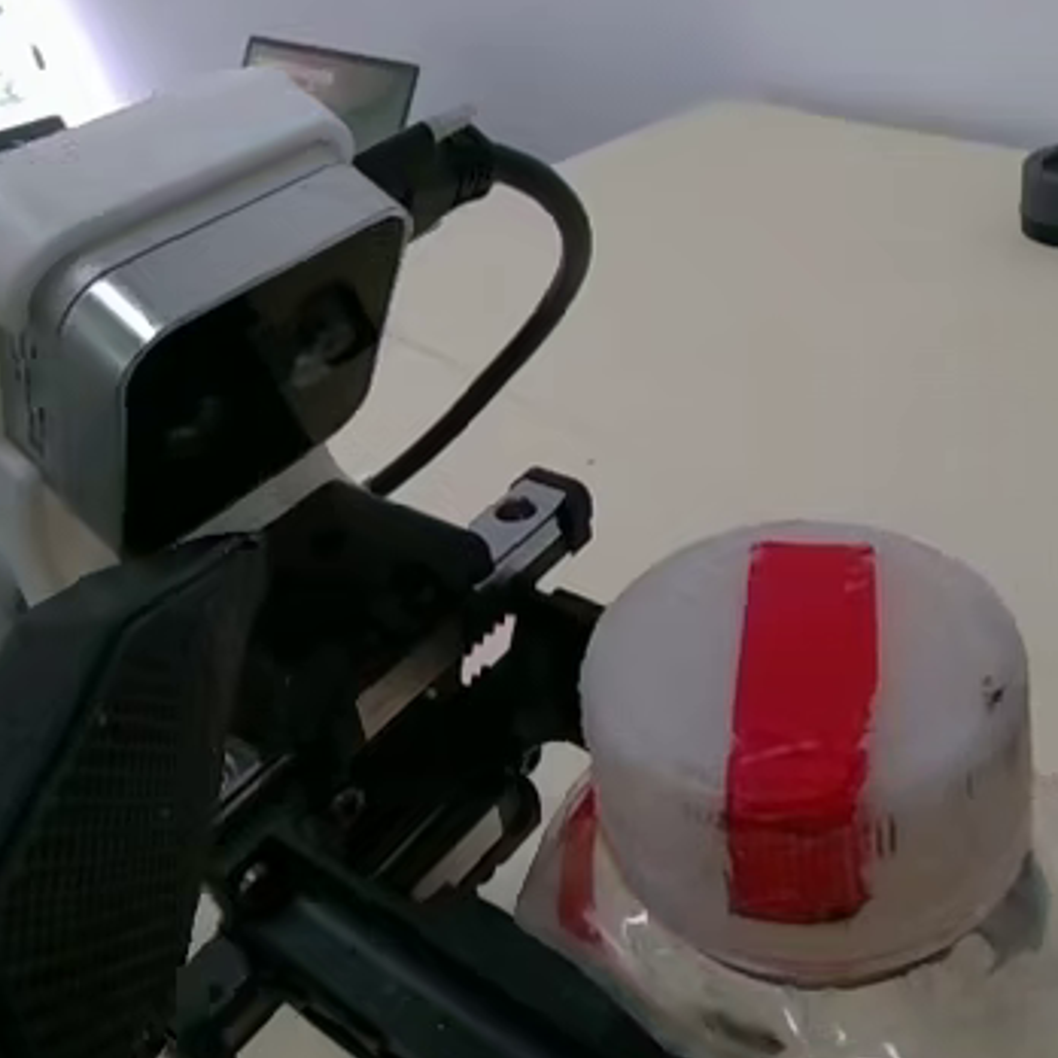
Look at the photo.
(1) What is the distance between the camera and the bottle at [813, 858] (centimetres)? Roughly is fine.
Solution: About 9 centimetres.
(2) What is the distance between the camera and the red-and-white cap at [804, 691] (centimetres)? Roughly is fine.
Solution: About 9 centimetres.
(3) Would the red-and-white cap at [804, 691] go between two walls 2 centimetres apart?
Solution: No.
